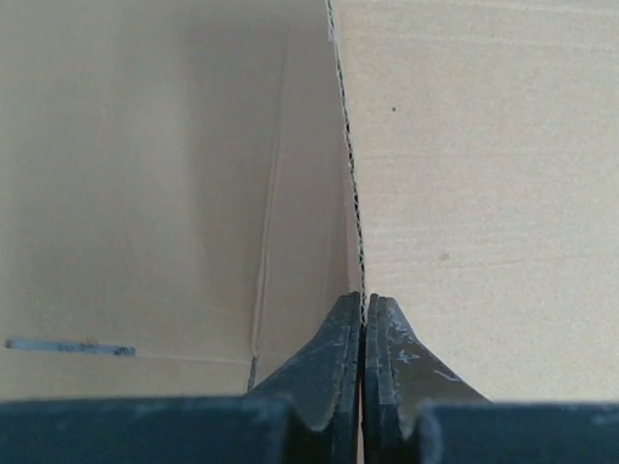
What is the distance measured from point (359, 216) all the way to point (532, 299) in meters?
0.076

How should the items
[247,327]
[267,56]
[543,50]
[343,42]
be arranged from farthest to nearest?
[267,56] > [247,327] > [543,50] > [343,42]

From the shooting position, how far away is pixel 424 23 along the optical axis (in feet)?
0.596

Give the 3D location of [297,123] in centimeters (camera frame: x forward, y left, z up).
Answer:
(32.8, 0.7, 6.6)

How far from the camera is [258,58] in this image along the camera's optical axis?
0.335 m

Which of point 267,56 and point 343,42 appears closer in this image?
point 343,42

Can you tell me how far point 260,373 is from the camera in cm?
28.9

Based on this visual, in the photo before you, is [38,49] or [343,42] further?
[38,49]

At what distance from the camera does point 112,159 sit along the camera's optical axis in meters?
0.307

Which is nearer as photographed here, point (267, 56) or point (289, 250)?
point (289, 250)

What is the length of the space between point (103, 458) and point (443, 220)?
16.0 cm

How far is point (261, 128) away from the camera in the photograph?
325 millimetres

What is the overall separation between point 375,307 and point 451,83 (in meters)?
0.097

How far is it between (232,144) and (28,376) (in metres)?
0.160

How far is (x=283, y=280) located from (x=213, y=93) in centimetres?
12.0

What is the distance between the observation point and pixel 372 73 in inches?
6.91

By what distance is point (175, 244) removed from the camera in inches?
11.87

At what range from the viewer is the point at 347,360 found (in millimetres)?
94

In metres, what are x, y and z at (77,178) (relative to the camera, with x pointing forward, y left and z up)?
(0.302, 0.124, 0.029)

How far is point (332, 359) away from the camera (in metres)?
0.094

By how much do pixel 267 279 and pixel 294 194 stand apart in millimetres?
53

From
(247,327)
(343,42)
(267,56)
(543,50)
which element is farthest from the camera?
(267,56)

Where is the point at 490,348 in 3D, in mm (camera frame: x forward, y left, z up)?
(182, -65, -42)
